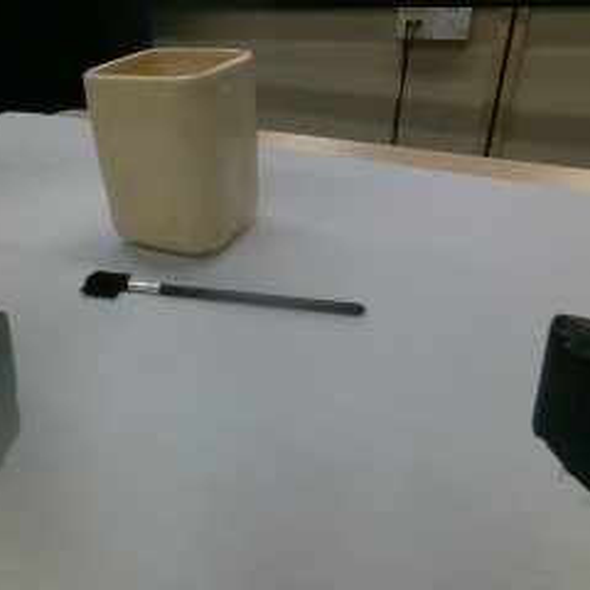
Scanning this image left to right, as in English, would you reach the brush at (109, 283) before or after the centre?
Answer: before
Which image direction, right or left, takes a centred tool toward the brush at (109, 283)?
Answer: left
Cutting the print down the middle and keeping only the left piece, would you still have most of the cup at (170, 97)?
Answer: yes
